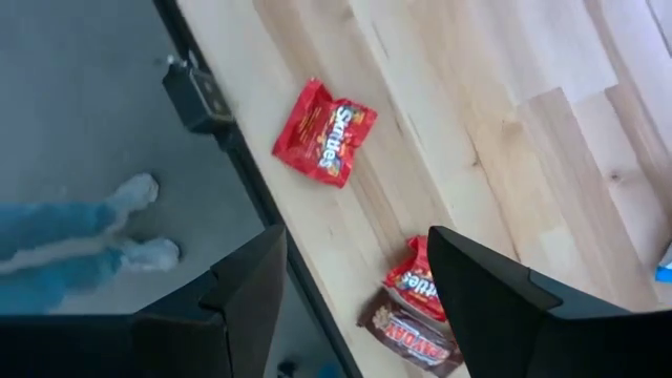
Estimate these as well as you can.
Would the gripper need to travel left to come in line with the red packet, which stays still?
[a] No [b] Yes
b
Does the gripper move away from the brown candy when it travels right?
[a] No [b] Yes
a
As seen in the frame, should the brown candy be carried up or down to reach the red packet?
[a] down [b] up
b
